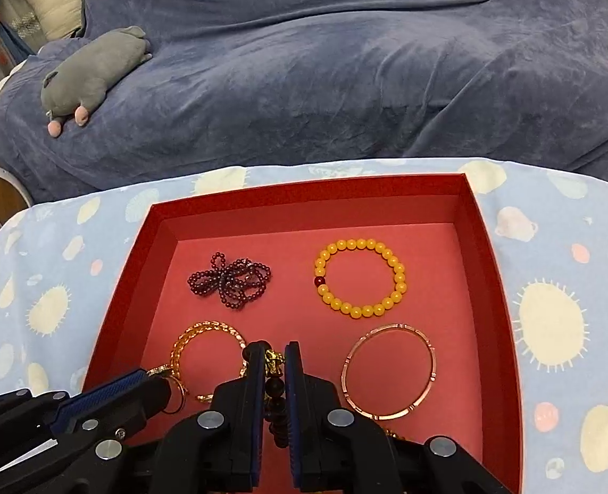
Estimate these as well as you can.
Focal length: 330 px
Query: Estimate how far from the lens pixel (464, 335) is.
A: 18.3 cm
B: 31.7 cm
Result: A
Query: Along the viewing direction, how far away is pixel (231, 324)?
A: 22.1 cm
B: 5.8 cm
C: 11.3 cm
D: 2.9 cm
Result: A
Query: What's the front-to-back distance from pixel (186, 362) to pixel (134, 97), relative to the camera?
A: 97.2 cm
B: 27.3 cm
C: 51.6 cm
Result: C
